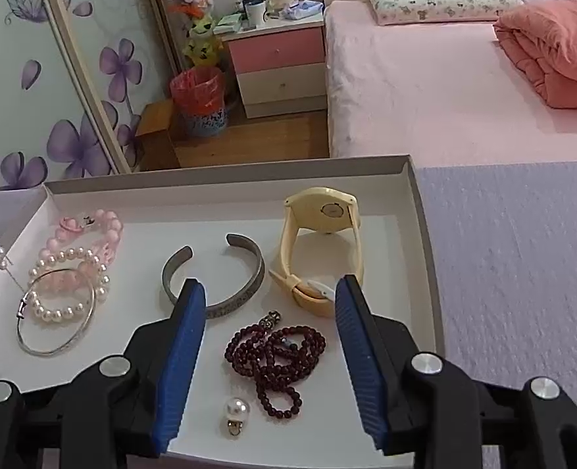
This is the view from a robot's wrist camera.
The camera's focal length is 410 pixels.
1. How far is point (348, 118) beyond point (224, 300) as seen from the camera? Answer in inches. Format: JSON
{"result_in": 29.1}
2. does point (465, 18) sit further than 100 inches away from the lens
Format: JSON
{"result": false}
3. Range to point (572, 371)? Answer in inches. Format: JSON
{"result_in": 6.7}
4. How far away from the viewer does point (343, 244) sit? Answer in inches. Format: JSON
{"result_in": 10.6}
5. Need to know how much deeper point (65, 148) is than point (264, 243). Answer in inches. Format: JSON
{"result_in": 39.0}
6. Point (264, 243) and point (465, 18): distance? Answer in inches. Format: JSON
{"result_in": 61.5}
